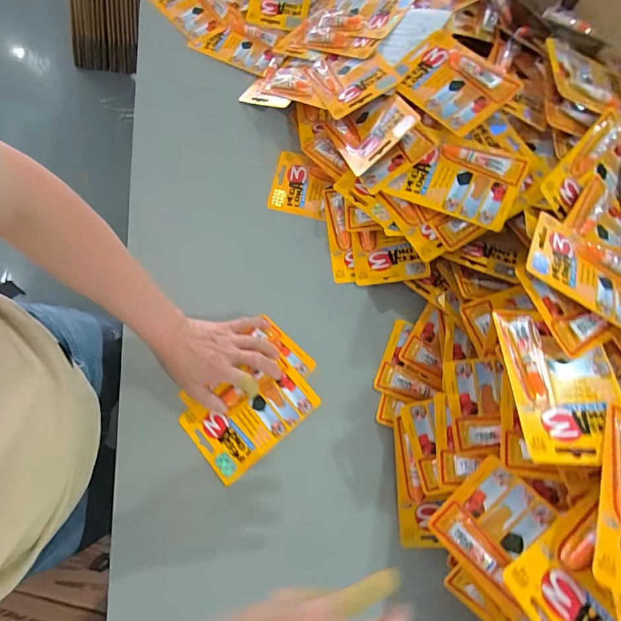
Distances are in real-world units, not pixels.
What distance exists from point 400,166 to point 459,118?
9.4 centimetres

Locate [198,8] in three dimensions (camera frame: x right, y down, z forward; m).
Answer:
(-0.197, -0.530, 0.655)

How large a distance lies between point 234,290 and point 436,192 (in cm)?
62.9

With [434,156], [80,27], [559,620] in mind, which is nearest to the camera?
[559,620]

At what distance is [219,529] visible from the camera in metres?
0.469

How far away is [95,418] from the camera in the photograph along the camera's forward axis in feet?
1.457

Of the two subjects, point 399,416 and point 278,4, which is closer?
point 399,416

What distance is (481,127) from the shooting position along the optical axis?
506 mm

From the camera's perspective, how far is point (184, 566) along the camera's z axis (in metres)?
0.457

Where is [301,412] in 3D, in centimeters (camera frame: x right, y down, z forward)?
(-1.2, 13.7, 51.2)

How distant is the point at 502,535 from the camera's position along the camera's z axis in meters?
0.398

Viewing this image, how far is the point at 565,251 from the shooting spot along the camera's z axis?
433 mm

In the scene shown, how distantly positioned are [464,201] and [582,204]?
0.460 feet

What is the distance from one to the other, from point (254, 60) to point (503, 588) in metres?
0.812

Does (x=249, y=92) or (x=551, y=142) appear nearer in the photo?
(x=551, y=142)

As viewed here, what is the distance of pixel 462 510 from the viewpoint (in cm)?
42.1

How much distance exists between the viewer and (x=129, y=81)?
1.415 m

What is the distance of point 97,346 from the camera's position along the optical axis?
56.8 centimetres

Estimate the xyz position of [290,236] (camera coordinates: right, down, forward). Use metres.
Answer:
(-0.046, -0.172, 0.876)

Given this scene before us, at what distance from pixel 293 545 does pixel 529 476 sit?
0.287 m

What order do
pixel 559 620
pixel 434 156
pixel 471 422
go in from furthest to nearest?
pixel 434 156, pixel 471 422, pixel 559 620

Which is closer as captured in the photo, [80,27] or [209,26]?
[209,26]

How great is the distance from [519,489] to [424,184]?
37.4cm
